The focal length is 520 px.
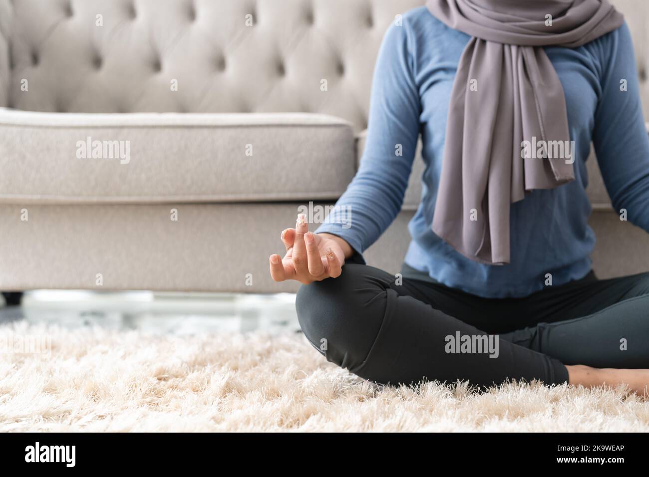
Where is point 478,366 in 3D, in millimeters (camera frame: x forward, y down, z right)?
(651, 162, 194)

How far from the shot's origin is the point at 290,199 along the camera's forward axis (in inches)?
42.0

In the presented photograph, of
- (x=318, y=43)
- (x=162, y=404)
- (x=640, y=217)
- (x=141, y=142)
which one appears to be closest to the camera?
(x=162, y=404)

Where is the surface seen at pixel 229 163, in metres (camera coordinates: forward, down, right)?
(1.03, -0.15, -0.19)

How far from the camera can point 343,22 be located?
60.0 inches

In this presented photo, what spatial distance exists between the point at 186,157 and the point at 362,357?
586 mm

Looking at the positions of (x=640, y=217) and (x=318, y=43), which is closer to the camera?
(x=640, y=217)

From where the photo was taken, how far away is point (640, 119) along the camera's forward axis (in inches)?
33.1

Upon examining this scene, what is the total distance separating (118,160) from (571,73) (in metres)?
0.83

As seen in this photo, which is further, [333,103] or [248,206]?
[333,103]

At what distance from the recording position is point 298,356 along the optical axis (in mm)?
853

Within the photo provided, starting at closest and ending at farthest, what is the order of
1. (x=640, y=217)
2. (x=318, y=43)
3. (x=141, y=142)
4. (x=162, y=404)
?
(x=162, y=404)
(x=640, y=217)
(x=141, y=142)
(x=318, y=43)

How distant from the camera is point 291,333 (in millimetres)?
1059

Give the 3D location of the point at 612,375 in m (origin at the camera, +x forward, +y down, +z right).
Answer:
(0.66, 0.18, 0.37)

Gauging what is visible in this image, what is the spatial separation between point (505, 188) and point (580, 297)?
202 mm

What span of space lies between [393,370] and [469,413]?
12 cm

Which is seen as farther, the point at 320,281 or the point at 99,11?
the point at 99,11

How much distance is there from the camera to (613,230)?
1.08 m

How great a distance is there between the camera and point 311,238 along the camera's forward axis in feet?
1.88

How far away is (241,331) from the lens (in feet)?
3.56

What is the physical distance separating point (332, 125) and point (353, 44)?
0.58 metres

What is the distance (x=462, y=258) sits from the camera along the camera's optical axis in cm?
80
